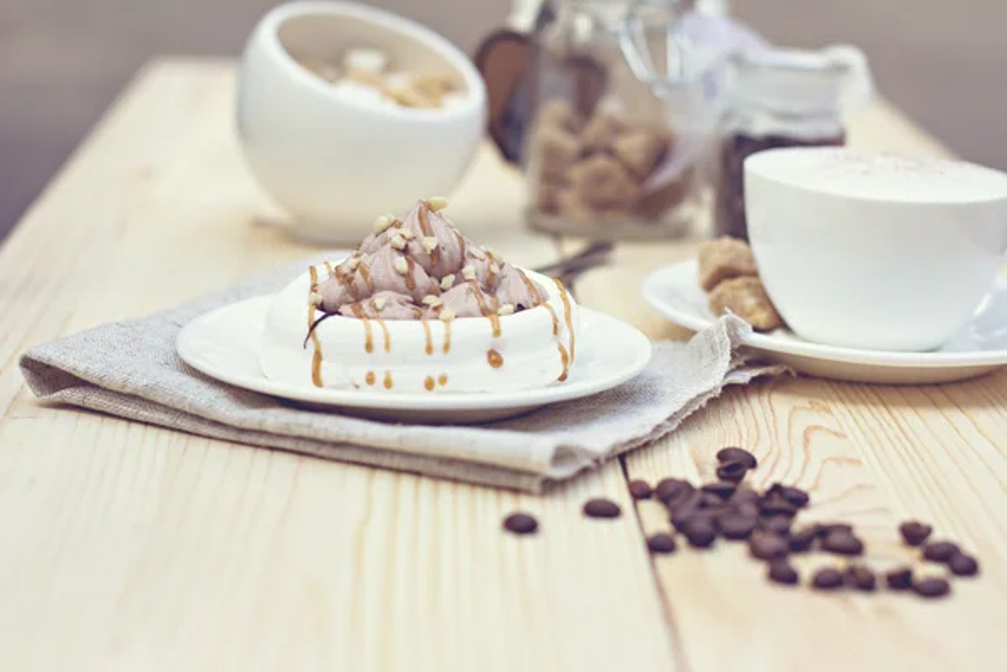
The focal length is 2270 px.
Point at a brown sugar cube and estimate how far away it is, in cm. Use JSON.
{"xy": [746, 303], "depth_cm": 79.4}
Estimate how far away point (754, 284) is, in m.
0.805
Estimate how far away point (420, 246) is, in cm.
69.3
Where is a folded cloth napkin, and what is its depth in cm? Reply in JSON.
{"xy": [423, 449], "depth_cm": 64.6}
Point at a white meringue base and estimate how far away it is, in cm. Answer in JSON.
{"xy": [415, 353], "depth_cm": 66.8}
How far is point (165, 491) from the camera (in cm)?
63.9
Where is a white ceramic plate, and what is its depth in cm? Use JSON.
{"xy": [240, 367], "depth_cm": 71.1}
